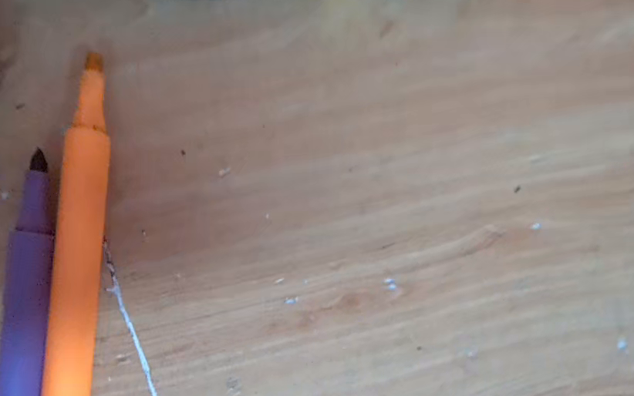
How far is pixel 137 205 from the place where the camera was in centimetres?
17.6

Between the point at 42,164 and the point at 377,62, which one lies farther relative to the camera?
the point at 377,62

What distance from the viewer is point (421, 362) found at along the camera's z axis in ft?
0.627

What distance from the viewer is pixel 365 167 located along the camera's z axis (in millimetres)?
198

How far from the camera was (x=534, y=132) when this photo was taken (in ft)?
0.708

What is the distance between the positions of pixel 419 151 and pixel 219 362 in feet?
0.335

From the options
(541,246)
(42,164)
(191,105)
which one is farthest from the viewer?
(541,246)

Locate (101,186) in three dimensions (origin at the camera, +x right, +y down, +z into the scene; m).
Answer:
(-0.072, -0.004, 0.166)

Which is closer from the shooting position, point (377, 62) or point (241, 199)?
point (241, 199)

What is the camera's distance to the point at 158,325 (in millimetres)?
171

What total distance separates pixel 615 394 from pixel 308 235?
0.413 feet

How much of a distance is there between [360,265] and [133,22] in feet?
0.378

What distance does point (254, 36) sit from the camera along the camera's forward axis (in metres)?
0.196

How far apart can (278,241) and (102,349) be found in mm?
71

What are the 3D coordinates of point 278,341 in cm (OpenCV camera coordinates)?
(-1.4, 4.8, 18.0)

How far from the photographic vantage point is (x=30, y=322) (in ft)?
0.491

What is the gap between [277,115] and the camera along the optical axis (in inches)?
7.62
